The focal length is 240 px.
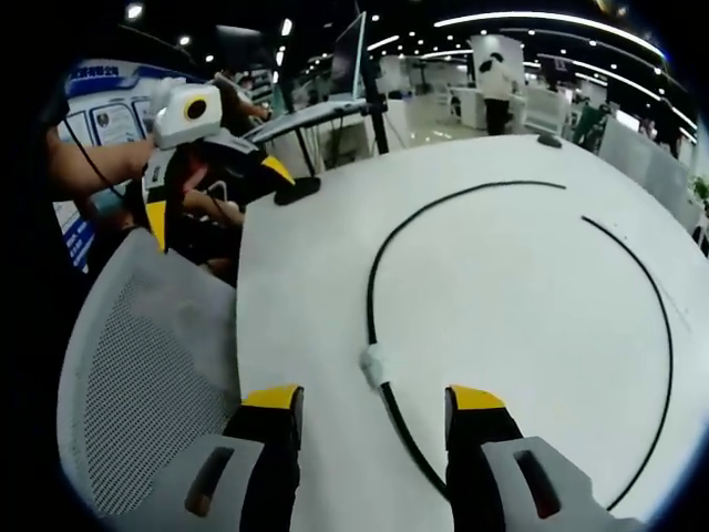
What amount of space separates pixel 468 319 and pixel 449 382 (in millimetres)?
63

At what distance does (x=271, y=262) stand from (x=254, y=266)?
3.0cm

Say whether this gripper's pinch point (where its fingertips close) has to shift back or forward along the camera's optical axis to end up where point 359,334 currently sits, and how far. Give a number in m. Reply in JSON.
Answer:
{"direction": "forward", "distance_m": 0.084}

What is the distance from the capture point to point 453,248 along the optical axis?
0.263 metres

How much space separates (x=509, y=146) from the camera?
505mm

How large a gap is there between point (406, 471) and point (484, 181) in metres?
0.444

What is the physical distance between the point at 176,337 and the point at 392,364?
0.730ft

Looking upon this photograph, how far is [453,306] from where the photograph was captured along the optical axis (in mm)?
211

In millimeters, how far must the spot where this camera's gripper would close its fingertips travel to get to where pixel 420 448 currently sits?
72

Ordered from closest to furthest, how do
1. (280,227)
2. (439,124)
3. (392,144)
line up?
(280,227) < (392,144) < (439,124)

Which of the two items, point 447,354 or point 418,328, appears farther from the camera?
point 418,328

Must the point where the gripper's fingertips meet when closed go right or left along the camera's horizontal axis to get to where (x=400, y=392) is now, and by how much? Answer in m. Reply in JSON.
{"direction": "right", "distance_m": 0.023}

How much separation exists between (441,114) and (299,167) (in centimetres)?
373.2

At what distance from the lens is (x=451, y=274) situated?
0.781 feet

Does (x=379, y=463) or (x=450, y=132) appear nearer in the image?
(x=379, y=463)

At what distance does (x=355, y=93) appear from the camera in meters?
0.402

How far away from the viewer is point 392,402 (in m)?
0.156

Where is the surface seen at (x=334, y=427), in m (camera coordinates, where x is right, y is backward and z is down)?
(-0.024, -0.153, 0.117)

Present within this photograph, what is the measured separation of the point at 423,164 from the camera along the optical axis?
45.2cm

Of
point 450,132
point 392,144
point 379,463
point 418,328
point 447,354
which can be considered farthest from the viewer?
point 450,132

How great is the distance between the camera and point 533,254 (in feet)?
0.767

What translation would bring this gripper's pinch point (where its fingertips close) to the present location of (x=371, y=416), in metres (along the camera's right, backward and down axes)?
(0.001, -0.031, 0.045)

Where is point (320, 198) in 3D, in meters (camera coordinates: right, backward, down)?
(-0.082, -0.411, -0.142)

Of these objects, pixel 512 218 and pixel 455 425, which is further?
pixel 512 218

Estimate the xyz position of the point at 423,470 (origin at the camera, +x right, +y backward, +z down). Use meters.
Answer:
(0.041, -0.119, 0.137)

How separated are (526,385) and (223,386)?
28.9cm

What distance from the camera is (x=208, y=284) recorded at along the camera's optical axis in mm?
257
